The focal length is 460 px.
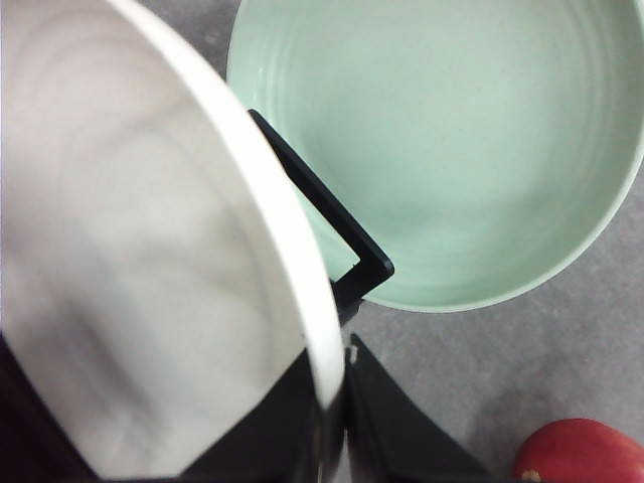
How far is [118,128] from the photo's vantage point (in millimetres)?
143

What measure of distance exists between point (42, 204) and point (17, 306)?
5.6 centimetres

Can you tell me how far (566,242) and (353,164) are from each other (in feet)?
0.385

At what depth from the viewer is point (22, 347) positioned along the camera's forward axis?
202mm

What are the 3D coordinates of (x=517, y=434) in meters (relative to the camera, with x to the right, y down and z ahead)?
(0.115, 0.122, 0.289)

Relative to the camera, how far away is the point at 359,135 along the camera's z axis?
0.844 ft

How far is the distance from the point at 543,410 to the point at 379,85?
22.9 cm

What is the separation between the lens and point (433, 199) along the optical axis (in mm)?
248

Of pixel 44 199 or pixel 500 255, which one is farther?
pixel 500 255

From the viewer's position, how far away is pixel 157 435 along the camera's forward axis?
0.176 metres

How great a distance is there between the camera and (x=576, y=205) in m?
0.202

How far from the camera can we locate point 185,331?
158 millimetres

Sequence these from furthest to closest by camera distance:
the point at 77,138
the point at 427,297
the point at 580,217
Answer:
the point at 427,297 → the point at 580,217 → the point at 77,138

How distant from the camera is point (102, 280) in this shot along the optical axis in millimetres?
173

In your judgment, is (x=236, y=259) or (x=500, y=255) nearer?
(x=236, y=259)

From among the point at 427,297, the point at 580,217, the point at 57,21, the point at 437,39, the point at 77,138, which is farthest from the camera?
the point at 427,297

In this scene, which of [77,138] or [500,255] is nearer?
[77,138]

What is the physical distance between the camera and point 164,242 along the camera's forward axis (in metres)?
0.152

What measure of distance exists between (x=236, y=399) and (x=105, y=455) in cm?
8.0

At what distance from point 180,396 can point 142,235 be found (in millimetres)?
60

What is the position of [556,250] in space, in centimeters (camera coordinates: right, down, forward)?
(10.0, 0.4, 20.8)

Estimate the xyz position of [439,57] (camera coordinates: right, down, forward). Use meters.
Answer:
(0.051, -0.090, 0.225)

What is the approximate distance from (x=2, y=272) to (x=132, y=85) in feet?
0.392
